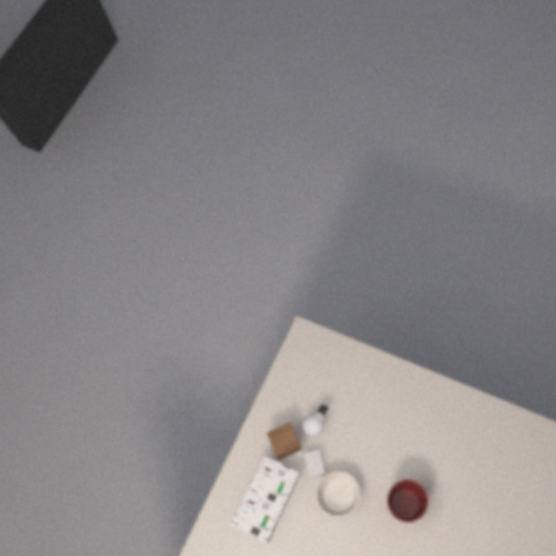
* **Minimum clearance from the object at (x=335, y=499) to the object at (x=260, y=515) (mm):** 35mm
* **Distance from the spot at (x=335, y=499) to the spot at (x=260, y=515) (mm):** 123mm
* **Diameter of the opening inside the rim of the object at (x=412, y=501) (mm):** 59mm
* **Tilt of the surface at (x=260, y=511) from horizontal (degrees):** 0°
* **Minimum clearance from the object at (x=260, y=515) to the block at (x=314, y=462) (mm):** 12mm
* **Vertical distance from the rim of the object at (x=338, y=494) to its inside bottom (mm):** 25mm
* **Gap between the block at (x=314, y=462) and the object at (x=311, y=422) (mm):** 22mm
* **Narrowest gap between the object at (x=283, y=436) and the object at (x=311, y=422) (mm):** 14mm
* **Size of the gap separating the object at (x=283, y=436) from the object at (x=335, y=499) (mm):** 60mm
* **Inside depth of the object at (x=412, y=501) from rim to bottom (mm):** 48mm
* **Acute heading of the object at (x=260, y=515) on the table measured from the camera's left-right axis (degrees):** 63°
